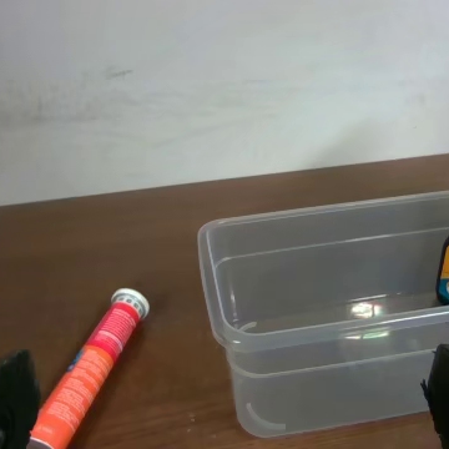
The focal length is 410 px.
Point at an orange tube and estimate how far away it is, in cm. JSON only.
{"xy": [67, 404], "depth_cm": 26.4}
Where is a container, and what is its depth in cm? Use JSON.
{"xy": [356, 337], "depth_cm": 21.9}
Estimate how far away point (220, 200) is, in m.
0.576
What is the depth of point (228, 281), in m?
0.333
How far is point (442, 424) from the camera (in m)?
0.090
